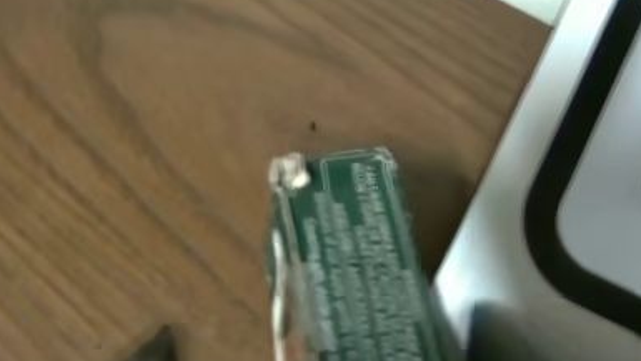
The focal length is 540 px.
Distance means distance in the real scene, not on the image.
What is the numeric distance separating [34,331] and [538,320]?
133 mm

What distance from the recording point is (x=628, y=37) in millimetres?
100

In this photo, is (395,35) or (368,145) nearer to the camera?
(368,145)

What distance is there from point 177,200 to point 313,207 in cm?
8.2

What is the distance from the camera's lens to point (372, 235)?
9.9 centimetres

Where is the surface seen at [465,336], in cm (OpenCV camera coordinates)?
(2.5, 2.7, 9.3)

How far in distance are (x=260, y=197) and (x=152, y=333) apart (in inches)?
2.02

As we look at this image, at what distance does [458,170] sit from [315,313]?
0.101 m

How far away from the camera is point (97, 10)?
0.206 metres

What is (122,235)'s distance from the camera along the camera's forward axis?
0.165 meters

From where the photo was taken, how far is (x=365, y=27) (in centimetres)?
20.6

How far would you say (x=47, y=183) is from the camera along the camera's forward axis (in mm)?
172

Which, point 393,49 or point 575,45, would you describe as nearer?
point 575,45

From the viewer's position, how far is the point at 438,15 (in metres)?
0.209

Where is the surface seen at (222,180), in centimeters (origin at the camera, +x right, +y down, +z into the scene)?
(-3.2, 0.0, 17.4)

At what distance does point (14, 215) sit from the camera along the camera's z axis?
167 mm

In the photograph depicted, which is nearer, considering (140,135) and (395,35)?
(140,135)
